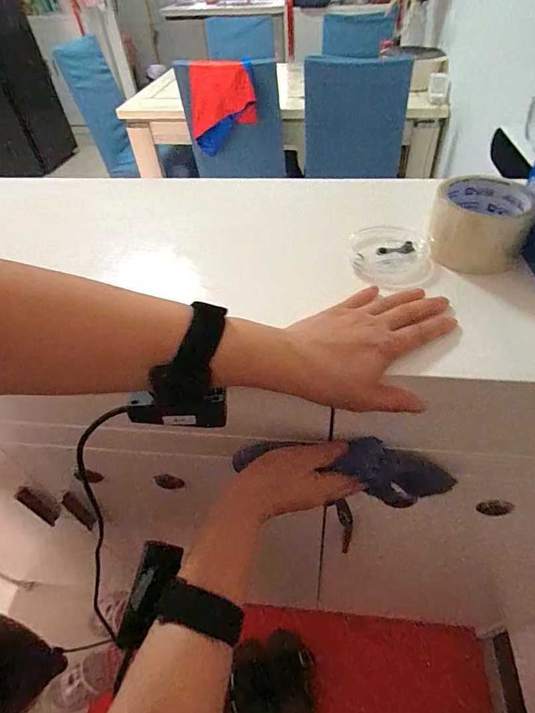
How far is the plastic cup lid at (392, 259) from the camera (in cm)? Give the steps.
Opposite edges: (350, 260), (432, 260)
Actual size ~ 8.3 cm
Apparent size = 432 - 350 = 82 px
Focal length ~ 390 px
Depth = focal length * actual size / apparent size = 390 * 8.3 / 82 = 39.5 cm
